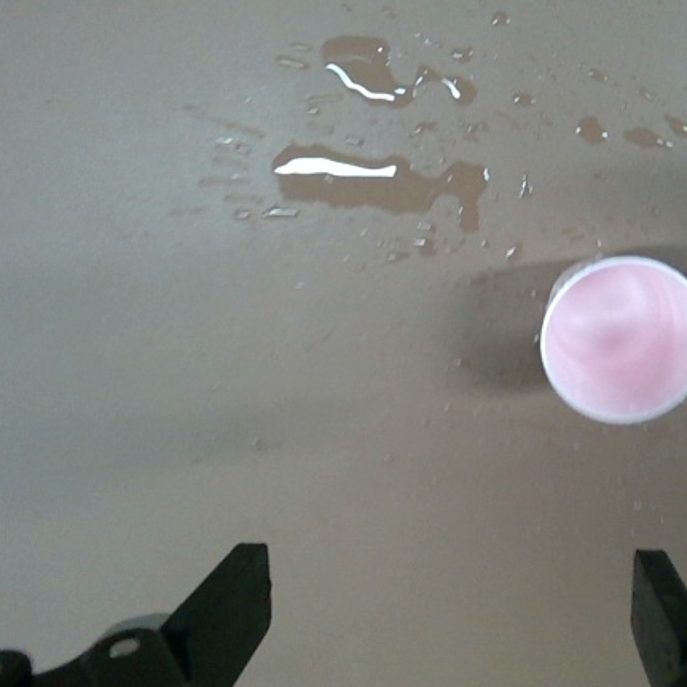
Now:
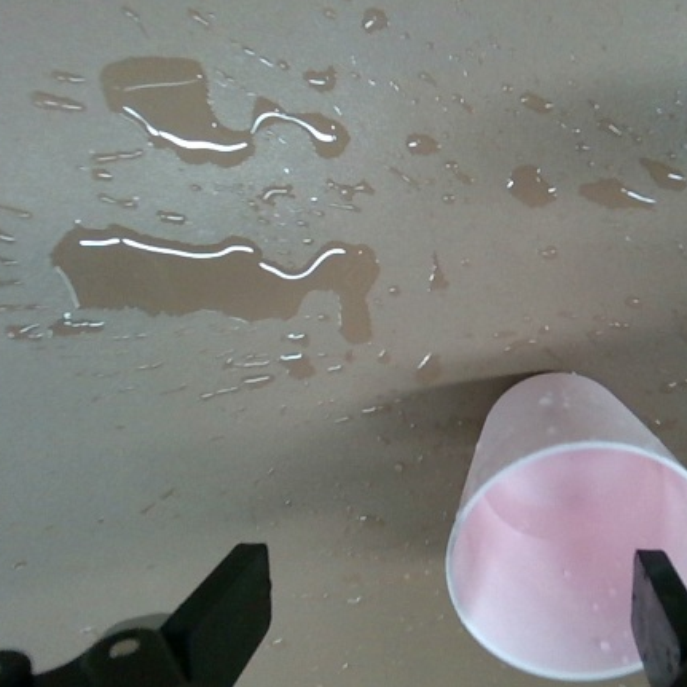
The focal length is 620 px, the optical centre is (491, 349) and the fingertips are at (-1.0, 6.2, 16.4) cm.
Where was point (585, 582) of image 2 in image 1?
[618, 383]
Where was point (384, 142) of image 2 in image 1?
[499, 97]
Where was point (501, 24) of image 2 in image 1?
[579, 25]
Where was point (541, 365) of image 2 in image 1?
[590, 254]
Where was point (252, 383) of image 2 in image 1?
[393, 259]
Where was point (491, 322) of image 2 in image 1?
[559, 222]
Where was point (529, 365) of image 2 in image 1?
[583, 253]
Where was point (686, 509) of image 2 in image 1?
[684, 324]
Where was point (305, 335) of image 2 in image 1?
[433, 226]
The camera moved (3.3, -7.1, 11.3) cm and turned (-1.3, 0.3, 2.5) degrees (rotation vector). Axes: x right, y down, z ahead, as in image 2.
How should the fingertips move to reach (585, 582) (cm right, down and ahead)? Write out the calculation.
In image 1: (618, 383)
Lens distortion: small
With the camera's turn undone = (618, 383) rotated by (1.3, -0.3, -2.5) degrees = (616, 363)
Shift in y = 363 - 582 = -219 px
Pixels from centre = 363 - 349 = 14 px
Depth = (focal length * move down - pixels from centre * move ahead) / shift = (620 * (-7.1) - 14 * 11.3) / (-219) = (-4402 - 158.2) / (-219) = -4560.2 / (-219) = 20.8 cm
Right of the camera = (x - centre x) * depth / focal length = (585 - 491) * 20.8 / 620 = 3.2 cm
Down from the camera = (y - centre y) * depth / focal length = (582 - 349) * 20.8 / 620 = 7.8 cm
From the fingertips = (right, down, depth) - fingertips = (3.2, 7.8, 20.8) - (-1.0, 6.2, 16.4) = (4.2, 1.6, 4.4) cm
Is that point where the fingertips would close? no
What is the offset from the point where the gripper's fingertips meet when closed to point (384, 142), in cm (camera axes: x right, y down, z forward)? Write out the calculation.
In image 1: (499, 97)
Lens distortion: small
With the camera's turn undone = (499, 97) rotated by (1.3, -0.3, -2.5) degrees = (484, 80)
Shift in x = 484 - 384 = 100 px
Pixels from centre = 484 - 491 = -7 px
Depth = (focal length * move right - pixels from centre * move ahead) / shift = (620 * 3.3 - (-7) * 11.3) / 100 = (2046 - (-79.1)) / 100 = 2125.1 / 100 = 21.3 cm
Right of the camera = (x - centre x) * depth / focal length = (384 - 491) * 21.3 / 620 = -3.7 cm
Down from the camera = (y - centre y) * depth / focal length = (142 - 349) * 21.3 / 620 = -7.1 cm
From the fingertips = (right, down, depth) - fingertips = (-3.7, -7.1, 21.3) - (-1.0, 6.2, 16.4) = (-2.7, -13.3, 4.9) cm
Is that point where the fingertips would close? no
